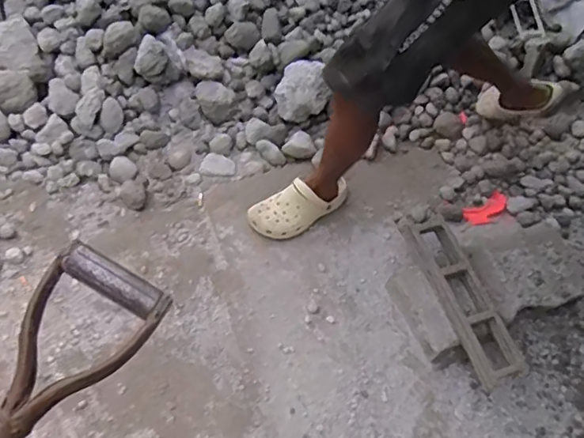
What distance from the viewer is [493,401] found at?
1233mm

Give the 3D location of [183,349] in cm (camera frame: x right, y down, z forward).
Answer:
(-24.1, 29.0, 122.2)

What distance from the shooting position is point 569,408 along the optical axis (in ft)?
4.08

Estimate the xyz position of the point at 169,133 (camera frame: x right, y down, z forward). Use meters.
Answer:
(-0.351, -0.246, 1.584)

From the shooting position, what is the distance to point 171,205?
1473 mm

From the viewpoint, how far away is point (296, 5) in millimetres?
1649

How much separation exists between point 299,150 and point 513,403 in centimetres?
83.7

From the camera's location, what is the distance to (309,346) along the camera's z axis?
48.57 inches

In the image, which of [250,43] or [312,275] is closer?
[312,275]

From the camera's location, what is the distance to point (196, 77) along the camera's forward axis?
1538 millimetres

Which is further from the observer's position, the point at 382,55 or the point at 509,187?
the point at 509,187

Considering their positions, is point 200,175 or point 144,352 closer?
point 144,352

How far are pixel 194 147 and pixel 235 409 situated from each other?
746mm

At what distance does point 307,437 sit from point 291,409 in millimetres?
65

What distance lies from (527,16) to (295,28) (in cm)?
76.2

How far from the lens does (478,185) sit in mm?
1570

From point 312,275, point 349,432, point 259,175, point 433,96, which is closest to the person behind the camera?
point 349,432

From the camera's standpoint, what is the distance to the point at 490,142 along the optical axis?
1656mm

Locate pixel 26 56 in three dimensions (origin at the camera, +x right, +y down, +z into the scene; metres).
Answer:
(-0.790, -0.484, 1.642)

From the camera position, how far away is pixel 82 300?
1296 millimetres

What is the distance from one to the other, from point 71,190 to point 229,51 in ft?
1.99

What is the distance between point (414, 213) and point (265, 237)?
0.41 m

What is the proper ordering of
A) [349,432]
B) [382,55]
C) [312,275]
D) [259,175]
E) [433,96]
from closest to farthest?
1. [382,55]
2. [349,432]
3. [312,275]
4. [259,175]
5. [433,96]
